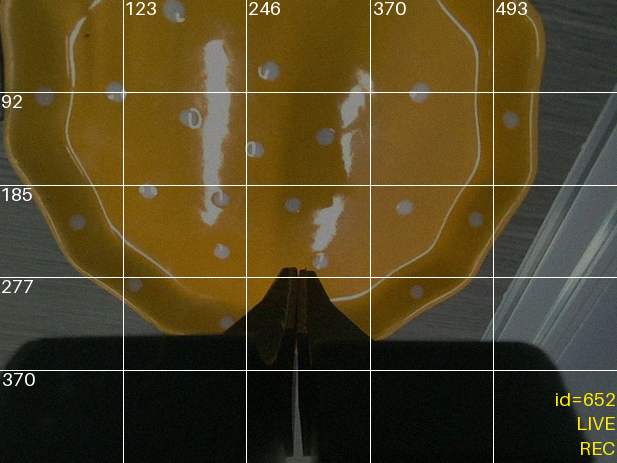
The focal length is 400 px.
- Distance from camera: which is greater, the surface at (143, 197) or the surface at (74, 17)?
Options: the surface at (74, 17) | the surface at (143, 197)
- the surface at (143, 197)
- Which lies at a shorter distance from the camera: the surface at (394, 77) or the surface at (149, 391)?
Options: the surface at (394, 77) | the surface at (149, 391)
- the surface at (149, 391)
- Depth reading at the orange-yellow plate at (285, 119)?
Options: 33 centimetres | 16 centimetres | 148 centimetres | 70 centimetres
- 16 centimetres
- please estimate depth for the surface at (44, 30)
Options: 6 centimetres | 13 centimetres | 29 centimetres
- 13 centimetres
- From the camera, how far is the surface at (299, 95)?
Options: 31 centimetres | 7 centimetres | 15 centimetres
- 15 centimetres
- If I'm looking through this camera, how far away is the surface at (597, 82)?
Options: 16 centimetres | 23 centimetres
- 16 centimetres
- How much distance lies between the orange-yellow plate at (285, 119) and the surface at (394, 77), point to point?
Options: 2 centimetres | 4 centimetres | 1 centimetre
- 4 centimetres
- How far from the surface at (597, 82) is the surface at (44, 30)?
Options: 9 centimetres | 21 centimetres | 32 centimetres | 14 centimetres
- 21 centimetres
